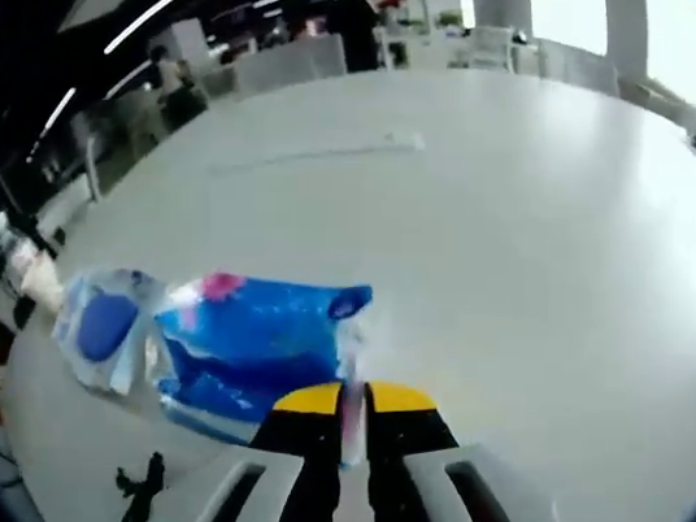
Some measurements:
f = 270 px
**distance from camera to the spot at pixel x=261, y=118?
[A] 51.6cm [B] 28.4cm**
A

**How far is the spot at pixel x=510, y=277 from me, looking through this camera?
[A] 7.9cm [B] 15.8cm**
B

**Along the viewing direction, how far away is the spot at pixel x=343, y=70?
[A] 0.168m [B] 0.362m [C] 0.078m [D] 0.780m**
D

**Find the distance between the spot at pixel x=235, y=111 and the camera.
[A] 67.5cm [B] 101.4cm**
A

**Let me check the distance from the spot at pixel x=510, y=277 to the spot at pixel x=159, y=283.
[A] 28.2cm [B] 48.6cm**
A

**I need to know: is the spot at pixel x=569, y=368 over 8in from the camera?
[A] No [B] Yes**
A

